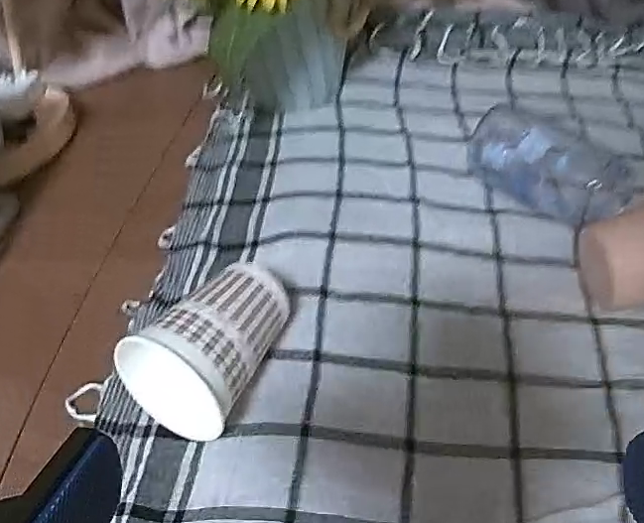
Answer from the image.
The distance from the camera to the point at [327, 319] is 40 cm.
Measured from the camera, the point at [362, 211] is 47 cm away.
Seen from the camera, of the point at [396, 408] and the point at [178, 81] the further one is the point at [178, 81].
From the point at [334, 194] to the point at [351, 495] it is 26 cm.
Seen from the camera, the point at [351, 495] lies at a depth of 31 cm.
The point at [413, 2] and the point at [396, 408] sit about 51 cm from each other.
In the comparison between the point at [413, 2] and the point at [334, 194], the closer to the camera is the point at [334, 194].
